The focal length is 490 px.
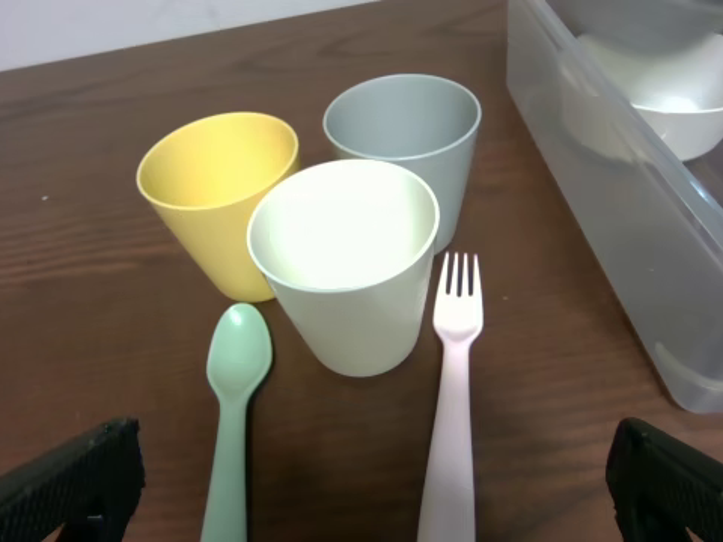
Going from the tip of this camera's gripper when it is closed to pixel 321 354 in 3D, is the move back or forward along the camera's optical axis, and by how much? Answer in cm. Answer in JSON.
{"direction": "forward", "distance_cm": 13.5}

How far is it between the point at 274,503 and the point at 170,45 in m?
0.51

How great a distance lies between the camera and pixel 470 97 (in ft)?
0.80

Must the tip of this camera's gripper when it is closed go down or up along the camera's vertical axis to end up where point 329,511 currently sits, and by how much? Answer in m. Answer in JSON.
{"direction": "down", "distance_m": 0.067}

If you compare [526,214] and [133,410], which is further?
[526,214]

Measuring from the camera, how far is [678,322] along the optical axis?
0.20 m

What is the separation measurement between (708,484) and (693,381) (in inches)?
6.25

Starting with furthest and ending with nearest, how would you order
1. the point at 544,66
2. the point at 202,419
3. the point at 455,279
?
the point at 544,66, the point at 455,279, the point at 202,419

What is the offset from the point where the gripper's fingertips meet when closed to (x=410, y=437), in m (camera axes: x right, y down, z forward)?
(0.022, 0.042, 0.126)

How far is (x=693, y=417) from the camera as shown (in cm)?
21.1

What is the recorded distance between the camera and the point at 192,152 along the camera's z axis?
0.26 m

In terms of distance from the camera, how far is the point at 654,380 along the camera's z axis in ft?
0.74

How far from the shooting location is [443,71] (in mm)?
431

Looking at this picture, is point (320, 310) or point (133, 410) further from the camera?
point (133, 410)

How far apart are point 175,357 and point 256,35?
1.313 feet

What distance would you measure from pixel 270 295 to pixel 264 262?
79 millimetres

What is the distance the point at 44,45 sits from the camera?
53.2 centimetres

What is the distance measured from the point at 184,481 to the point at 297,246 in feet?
0.39

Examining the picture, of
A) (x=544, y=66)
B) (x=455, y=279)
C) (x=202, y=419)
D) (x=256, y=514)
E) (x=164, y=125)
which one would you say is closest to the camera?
(x=256, y=514)

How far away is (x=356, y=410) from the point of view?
9.15 inches

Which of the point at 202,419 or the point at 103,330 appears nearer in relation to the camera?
the point at 202,419

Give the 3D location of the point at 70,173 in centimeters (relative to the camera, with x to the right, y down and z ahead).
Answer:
(-23.4, -7.8, 39.3)

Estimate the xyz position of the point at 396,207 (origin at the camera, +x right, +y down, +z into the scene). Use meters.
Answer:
(0.016, -0.029, 0.220)

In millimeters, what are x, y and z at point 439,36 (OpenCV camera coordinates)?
(76, -229, 476)

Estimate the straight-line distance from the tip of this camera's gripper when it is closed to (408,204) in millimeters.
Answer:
137

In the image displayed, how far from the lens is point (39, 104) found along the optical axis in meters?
0.48

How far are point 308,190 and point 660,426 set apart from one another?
7.36 inches
